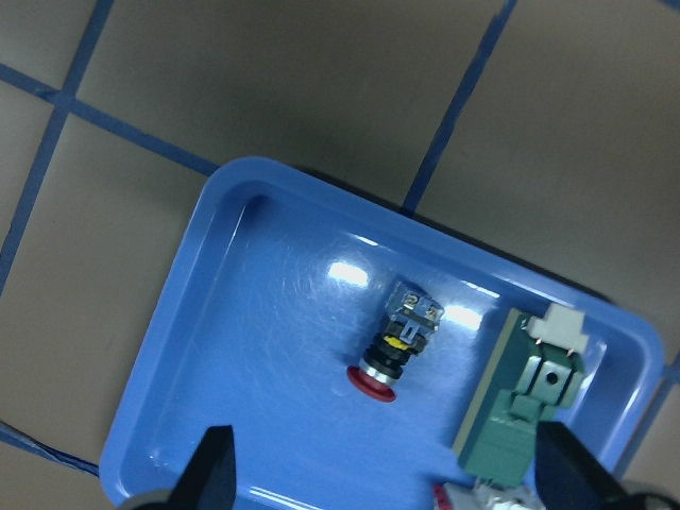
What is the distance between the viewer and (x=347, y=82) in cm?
33.1

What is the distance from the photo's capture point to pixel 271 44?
1.068ft

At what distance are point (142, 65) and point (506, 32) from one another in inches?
9.57

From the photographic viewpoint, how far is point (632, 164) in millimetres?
349

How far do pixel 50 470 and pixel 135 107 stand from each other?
0.27 metres

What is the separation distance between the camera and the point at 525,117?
34.1 centimetres

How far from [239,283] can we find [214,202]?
0.211 ft

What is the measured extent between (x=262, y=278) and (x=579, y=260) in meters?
0.23

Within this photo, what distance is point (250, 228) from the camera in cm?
34.0

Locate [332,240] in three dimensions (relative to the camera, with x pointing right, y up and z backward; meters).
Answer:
(-0.008, 0.011, -0.344)

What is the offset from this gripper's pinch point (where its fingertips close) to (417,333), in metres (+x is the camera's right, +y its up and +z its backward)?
(0.036, 0.007, -0.164)

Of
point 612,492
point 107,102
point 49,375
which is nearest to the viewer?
point 612,492

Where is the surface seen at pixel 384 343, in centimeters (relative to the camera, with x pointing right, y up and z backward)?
(2.7, -5.7, -32.3)

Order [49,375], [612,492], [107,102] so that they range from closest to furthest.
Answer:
[612,492] → [107,102] → [49,375]

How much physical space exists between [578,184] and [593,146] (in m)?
0.03

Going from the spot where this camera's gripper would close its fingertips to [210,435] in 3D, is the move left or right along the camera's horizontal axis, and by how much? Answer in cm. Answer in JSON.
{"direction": "left", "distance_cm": 4.9}

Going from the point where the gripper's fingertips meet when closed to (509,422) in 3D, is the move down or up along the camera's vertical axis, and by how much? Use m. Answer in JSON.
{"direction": "down", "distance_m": 0.055}

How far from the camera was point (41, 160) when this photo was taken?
0.33 meters

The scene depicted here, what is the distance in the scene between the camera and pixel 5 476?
0.36 m

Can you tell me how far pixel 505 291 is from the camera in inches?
13.58

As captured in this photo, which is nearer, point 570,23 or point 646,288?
point 570,23

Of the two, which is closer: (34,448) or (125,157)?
(125,157)

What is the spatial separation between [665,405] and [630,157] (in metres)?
0.19

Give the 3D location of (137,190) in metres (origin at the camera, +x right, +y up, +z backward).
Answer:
(-0.139, 0.045, -0.334)

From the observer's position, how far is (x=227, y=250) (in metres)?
0.34

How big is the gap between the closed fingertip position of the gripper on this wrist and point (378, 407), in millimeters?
211

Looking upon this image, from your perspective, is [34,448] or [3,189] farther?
[34,448]
